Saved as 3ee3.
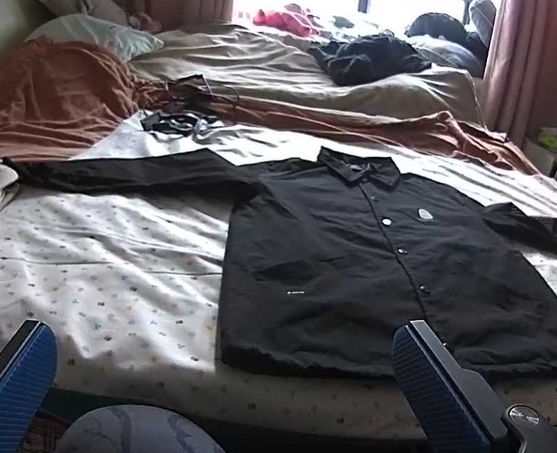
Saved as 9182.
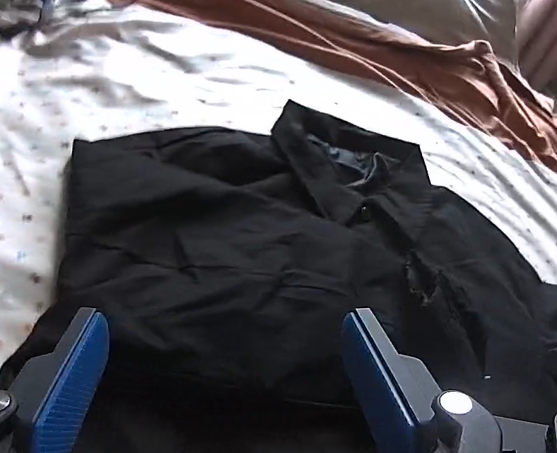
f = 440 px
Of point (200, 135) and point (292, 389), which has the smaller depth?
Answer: point (292, 389)
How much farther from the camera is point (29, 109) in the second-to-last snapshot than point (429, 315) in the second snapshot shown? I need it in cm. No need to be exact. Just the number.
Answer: 55
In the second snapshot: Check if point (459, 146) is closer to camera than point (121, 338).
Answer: no
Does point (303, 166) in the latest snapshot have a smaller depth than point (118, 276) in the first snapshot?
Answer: yes
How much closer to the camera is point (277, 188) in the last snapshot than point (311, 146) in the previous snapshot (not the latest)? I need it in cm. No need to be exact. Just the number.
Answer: 68
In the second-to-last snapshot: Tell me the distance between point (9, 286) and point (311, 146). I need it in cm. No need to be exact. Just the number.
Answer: 79
